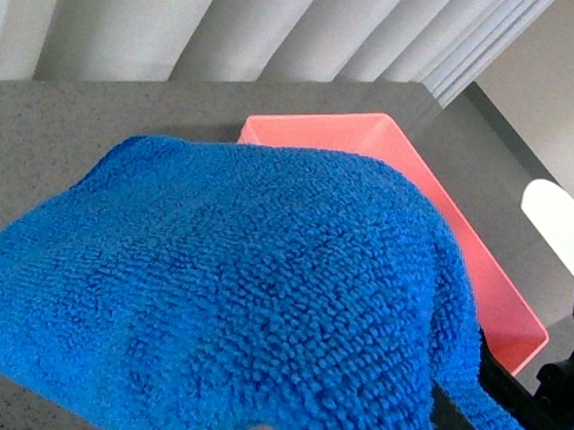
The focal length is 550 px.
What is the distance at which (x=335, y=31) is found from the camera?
79.0cm

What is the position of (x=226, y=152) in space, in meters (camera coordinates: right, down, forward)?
(-0.017, -0.017, 0.156)

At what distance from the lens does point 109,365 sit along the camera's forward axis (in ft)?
0.318

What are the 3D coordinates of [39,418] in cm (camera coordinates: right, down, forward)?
(-16.3, 13.4, 36.2)

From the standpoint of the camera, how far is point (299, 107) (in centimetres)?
81.8

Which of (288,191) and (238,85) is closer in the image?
(288,191)

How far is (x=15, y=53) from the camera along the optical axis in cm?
51.0

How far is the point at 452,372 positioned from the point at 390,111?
929 millimetres

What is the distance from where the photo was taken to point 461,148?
108.9 cm

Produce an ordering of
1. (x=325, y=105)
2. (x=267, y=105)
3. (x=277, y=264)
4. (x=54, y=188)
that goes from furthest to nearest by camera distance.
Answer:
1. (x=325, y=105)
2. (x=267, y=105)
3. (x=54, y=188)
4. (x=277, y=264)

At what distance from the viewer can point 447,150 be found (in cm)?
104.4

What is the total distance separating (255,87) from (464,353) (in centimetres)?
70.5

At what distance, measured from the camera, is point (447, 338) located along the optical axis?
0.105 m

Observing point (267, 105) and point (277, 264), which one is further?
point (267, 105)

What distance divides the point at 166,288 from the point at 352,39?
77.5 centimetres

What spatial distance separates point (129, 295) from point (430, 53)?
1.063 meters

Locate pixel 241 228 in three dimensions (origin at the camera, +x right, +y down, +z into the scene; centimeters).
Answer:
(-0.8, 0.3, 10.2)

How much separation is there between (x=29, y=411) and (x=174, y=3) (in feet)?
1.313

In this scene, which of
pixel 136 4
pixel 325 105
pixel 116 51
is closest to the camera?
pixel 136 4

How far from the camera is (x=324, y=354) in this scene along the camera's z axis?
7.1cm

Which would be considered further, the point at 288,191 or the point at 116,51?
the point at 116,51

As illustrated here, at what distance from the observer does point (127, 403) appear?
91 millimetres

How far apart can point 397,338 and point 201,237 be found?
46 millimetres
